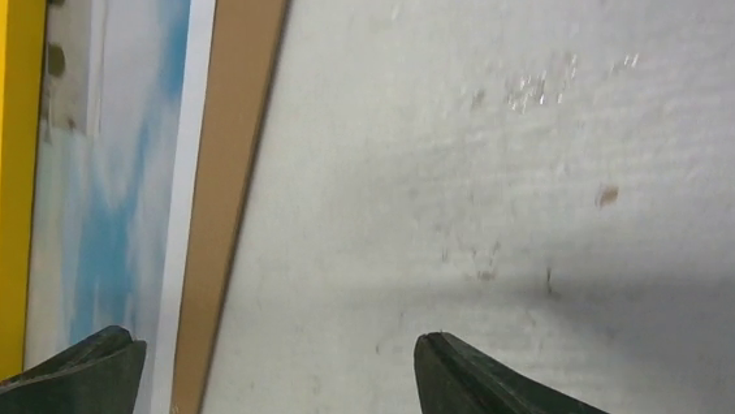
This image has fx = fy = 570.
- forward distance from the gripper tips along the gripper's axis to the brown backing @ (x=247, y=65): 11.5 centimeters
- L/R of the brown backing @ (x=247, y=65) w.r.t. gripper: left
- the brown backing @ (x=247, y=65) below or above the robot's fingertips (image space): above
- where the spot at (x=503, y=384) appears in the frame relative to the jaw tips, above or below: below
